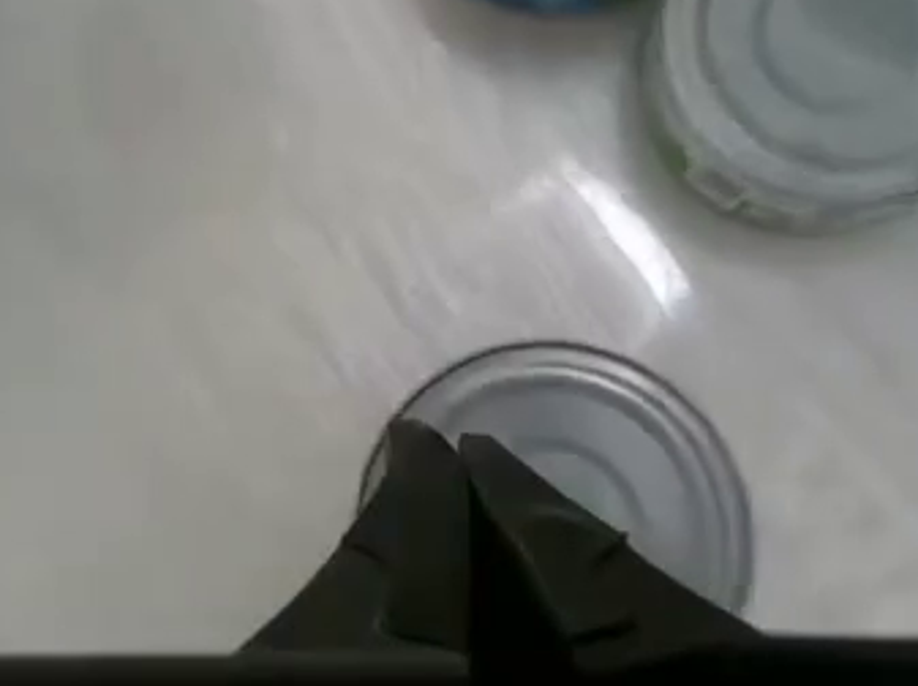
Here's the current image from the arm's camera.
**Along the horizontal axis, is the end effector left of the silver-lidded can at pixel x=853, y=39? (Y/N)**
Y

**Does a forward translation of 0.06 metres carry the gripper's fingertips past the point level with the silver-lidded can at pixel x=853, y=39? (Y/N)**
N

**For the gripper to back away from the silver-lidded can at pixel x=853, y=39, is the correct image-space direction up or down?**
down

